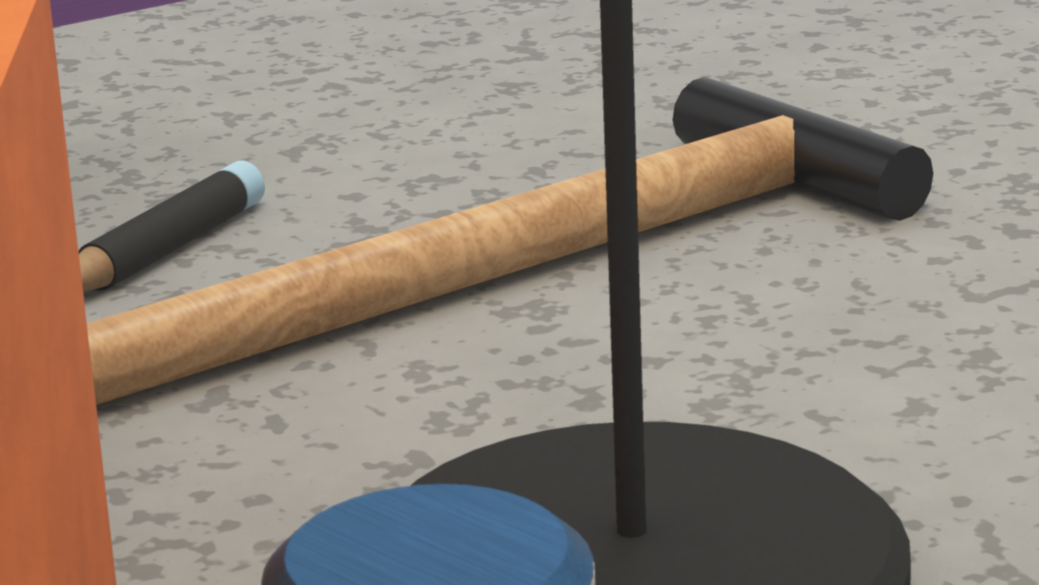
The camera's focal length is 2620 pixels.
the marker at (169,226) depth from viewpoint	904 millimeters
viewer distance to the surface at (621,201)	627 millimeters
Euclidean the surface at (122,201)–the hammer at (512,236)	176 millimeters
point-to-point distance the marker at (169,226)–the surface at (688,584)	323 millimeters
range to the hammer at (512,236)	866 millimeters
